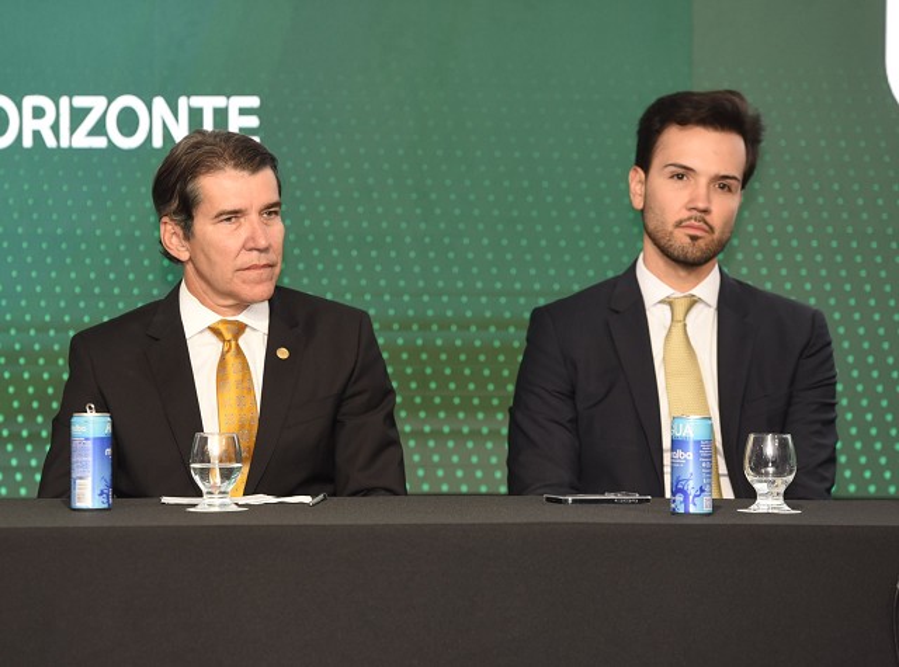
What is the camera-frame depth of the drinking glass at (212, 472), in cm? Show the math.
Edges: (216, 432), (216, 512)
True size across the view: about 14.8 cm
Size in the image = 512 - 432 = 80 px
Focal length: about 2620 px
Depth = focal length * true size / size in the image = 2620 * 14.8 / 80 = 484.7 cm
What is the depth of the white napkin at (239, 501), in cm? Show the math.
Edges: (159, 500), (324, 498)
True size across the view: about 31.7 cm
Size in the image = sqrt((324 - 159)^2 + (500 - 498)^2) = 165 px
Depth = focal length * true size / size in the image = 2620 * 31.7 / 165 = 503.4 cm
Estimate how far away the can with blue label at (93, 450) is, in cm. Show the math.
Edges: (91, 403), (91, 510)
True size across the view: about 19.8 cm
Size in the image = 510 - 403 = 107 px
Depth = focal length * true size / size in the image = 2620 * 19.8 / 107 = 484.8 cm
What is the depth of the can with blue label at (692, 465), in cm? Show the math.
Edges: (692, 416), (691, 514)
True size across the view: about 17.7 cm
Size in the image = sqrt((692 - 691)^2 + (514 - 416)^2) = 98 px
Depth = focal length * true size / size in the image = 2620 * 17.7 / 98 = 473.2 cm
